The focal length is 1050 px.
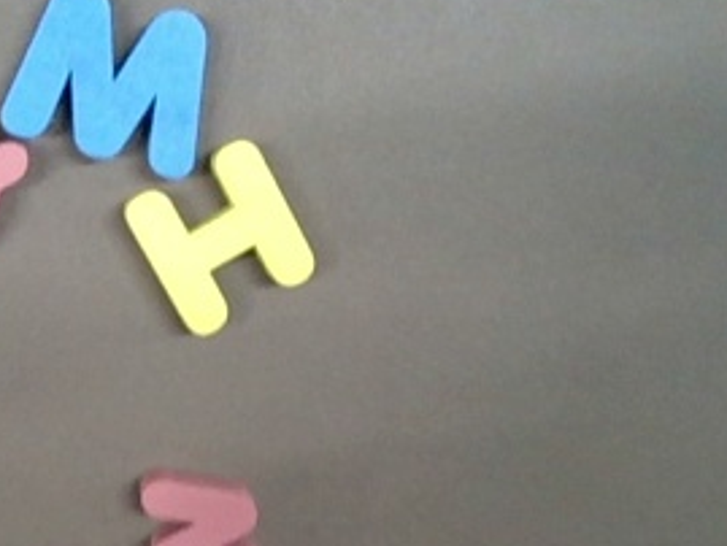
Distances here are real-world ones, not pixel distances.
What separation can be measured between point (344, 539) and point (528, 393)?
0.053 metres

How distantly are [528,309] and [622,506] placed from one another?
5.5 centimetres

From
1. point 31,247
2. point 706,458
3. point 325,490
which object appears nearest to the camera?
point 31,247

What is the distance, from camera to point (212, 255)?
210mm

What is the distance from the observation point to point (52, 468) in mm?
216

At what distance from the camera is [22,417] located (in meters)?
0.212

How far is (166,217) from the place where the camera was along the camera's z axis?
206 millimetres

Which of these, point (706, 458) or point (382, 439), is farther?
point (706, 458)

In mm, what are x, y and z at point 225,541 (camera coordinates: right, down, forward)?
(-30, 58, 222)

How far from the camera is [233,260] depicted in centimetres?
21.9

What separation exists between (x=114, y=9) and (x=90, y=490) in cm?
10.0

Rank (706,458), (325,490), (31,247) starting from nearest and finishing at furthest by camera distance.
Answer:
(31,247) < (325,490) < (706,458)

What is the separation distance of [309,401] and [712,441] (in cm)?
9.8

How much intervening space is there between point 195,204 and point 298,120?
27 mm

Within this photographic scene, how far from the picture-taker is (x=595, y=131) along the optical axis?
23.7 centimetres

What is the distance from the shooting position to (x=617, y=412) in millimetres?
250

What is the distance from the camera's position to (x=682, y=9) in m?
0.237

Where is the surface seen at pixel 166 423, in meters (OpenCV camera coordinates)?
(-0.042, 0.032, 0.221)

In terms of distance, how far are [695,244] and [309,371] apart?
91 millimetres

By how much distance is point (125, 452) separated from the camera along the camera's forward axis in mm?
220

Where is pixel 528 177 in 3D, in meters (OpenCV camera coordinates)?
(0.034, -0.020, 0.234)

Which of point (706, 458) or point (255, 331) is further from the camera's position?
point (706, 458)

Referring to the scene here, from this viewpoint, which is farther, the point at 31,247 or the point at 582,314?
the point at 582,314
